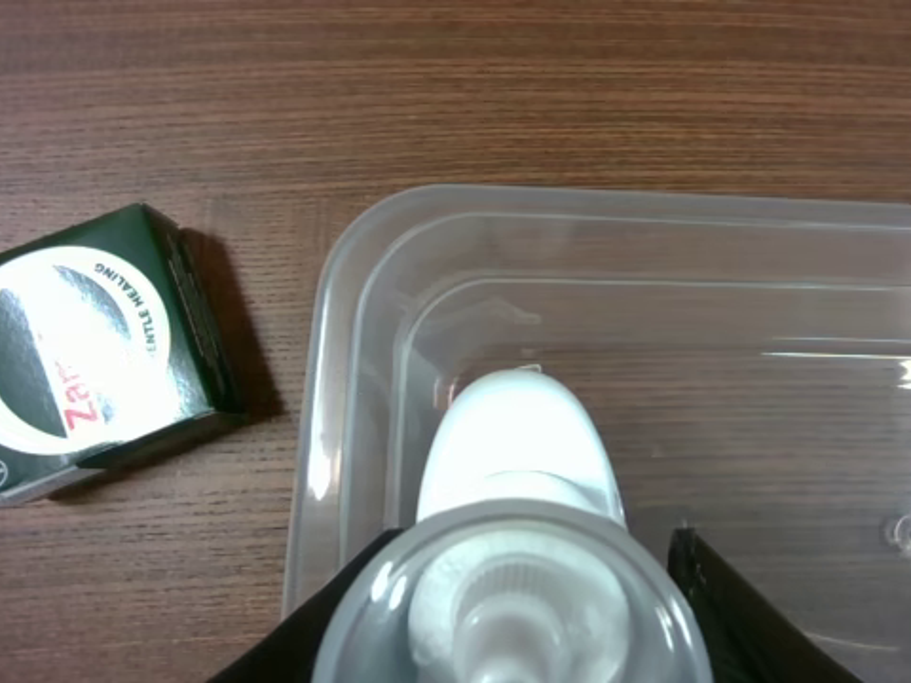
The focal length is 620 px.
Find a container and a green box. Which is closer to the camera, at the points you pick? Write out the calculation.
Container: pixel (855, 370), depth ≈ 20.1 cm
Green box: pixel (86, 378), depth ≈ 16.1 cm
Comparison: 16.1 < 20.1
Closer: green box
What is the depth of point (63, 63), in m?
0.20
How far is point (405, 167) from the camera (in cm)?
20.3
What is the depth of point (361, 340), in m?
0.09
